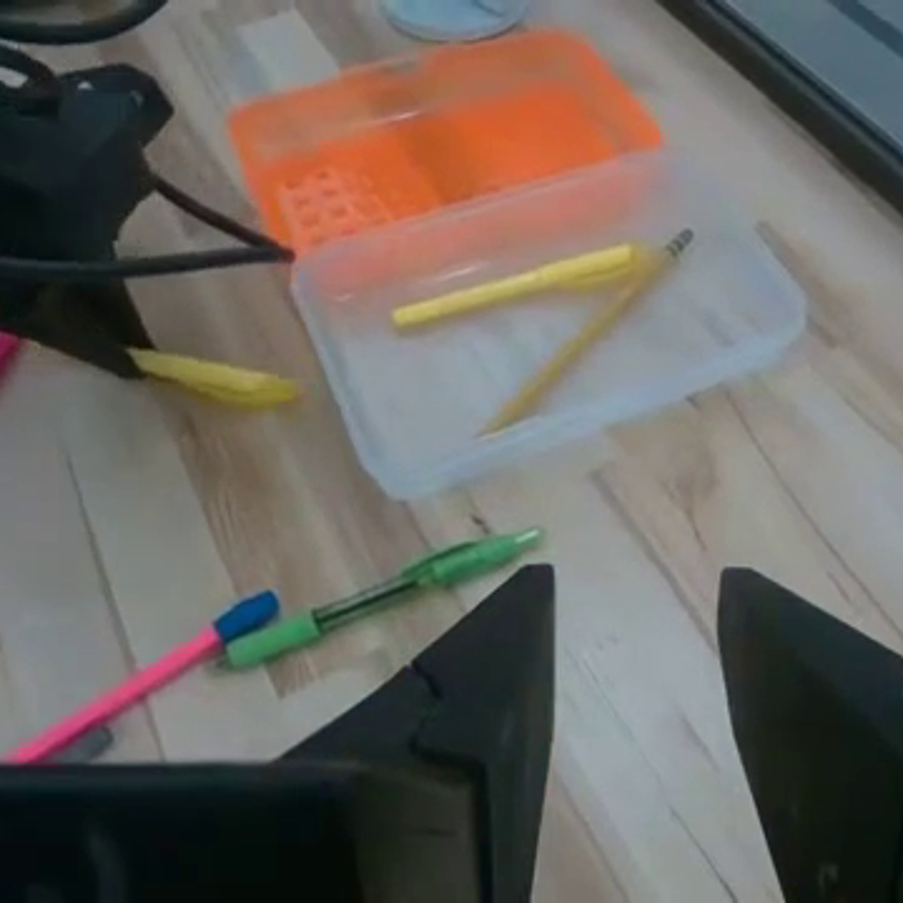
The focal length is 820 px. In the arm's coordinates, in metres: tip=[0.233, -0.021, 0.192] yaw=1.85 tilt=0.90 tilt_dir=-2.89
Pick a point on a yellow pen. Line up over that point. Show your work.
Yellow pen: at (600, 264)
Spot straight below the gripper: (571, 819)
Error right in the picture ≈ 0.015 m
Error up in the picture ≈ 0.261 m
Picture right, in the arm's axes = (cos(yaw), sin(yaw)) = (cos(1.85), sin(1.85)) = (-0.276, 0.961)
Picture up, in the arm's axes = (-sin(yaw), cos(yaw)) = (-0.961, -0.276)
Move = error right × picture right + error up × picture up = 0.015 × (-0.276, 0.961) + 0.261 × (-0.961, -0.276) = (-0.255, -0.058) m
New position = tip + move = (0.233, -0.021) + (-0.255, -0.058) = (-0.022, -0.079) m
Length of the move = √((-0.255)² + (-0.058)²) = 0.262 m
Lined up already (within 0.02 m)? 0.262 ≥ 0.02, so no
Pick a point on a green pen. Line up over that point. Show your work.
Green pen: at (467, 560)
Spot straight below the gripper: (571, 819)
Error right in the picture ≈ -0.042 m
Error up in the picture ≈ 0.099 m
Picture right, in the arm's axes = (cos(yaw), sin(yaw)) = (cos(1.85), sin(1.85)) = (-0.276, 0.961)
Picture up, in the arm's axes = (-sin(yaw), cos(yaw)) = (-0.961, -0.276)
Move = error right × picture right + error up × picture up = -0.042 × (-0.276, 0.961) + 0.099 × (-0.961, -0.276) = (-0.084, -0.068) m
New position = tip + move = (0.233, -0.021) + (-0.084, -0.068) = (0.149, -0.089) m
Length of the move = √((-0.084)² + (-0.068)²) = 0.108 m
Lined up already (within 0.02 m)? 0.108 ≥ 0.02, so no
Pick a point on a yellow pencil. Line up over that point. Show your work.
Yellow pencil: at (655, 262)
Spot straight below the gripper: (571, 819)
Error right in the picture ≈ 0.044 m
Error up in the picture ≈ 0.271 m
Picture right, in the arm's axes = (cos(yaw), sin(yaw)) = (cos(1.85), sin(1.85)) = (-0.276, 0.961)
Picture up, in the arm's axes = (-sin(yaw), cos(yaw)) = (-0.961, -0.276)
Move = error right × picture right + error up × picture up = 0.044 × (-0.276, 0.961) + 0.271 × (-0.961, -0.276) = (-0.273, -0.033) m
New position = tip + move = (0.233, -0.021) + (-0.273, -0.033) = (-0.040, -0.054) m
Length of the move = √((-0.273)² + (-0.033)²) = 0.275 m
Lined up already (within 0.02 m)? 0.275 ≥ 0.02, so no
